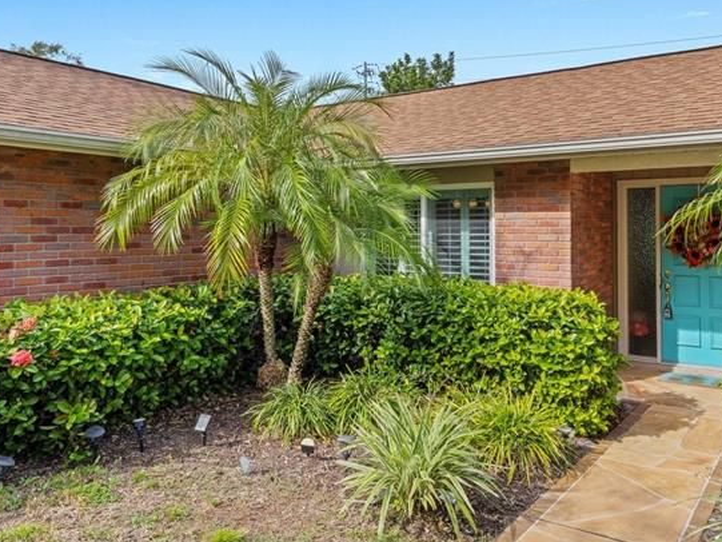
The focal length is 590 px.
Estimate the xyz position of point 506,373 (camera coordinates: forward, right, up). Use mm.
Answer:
(6064, 1494, -1022)

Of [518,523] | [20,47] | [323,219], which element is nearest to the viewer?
[518,523]

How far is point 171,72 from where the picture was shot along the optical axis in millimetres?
6034

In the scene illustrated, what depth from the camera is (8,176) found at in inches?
259

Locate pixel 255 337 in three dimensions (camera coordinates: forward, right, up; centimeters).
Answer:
(730, -126, -77)

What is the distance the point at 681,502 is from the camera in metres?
4.43

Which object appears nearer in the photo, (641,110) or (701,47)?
(641,110)

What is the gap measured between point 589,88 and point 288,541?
7836mm

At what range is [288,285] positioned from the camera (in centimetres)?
756

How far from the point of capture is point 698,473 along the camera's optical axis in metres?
4.91

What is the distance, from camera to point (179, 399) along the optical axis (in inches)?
253

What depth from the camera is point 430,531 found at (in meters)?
4.03

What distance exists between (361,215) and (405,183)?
105 cm

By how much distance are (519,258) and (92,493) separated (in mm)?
5554

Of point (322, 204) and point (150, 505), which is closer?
point (150, 505)

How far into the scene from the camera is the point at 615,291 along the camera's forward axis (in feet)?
27.9

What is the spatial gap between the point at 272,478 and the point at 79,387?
1.92 m

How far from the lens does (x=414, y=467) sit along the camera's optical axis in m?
4.12

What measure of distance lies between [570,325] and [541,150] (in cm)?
228

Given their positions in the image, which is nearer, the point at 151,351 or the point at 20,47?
the point at 151,351

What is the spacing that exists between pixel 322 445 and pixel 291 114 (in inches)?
123

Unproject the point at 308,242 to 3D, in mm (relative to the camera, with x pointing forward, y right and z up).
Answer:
(5264, -450, 269)

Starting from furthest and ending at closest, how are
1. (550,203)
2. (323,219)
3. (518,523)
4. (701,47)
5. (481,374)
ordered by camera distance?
(701,47)
(550,203)
(481,374)
(323,219)
(518,523)
